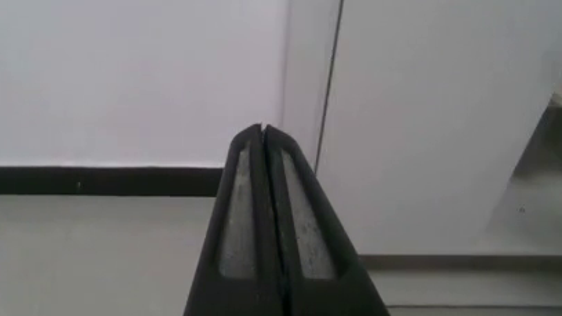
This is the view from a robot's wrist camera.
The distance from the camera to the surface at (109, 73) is 677 millimeters.
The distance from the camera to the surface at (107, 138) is 742 millimeters.
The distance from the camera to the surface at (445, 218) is 596 millimeters.
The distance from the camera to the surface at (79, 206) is 781 millimeters.
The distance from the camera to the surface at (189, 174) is 793 millimeters.
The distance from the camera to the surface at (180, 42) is 663 millimeters.
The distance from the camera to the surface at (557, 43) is 457 millimeters.
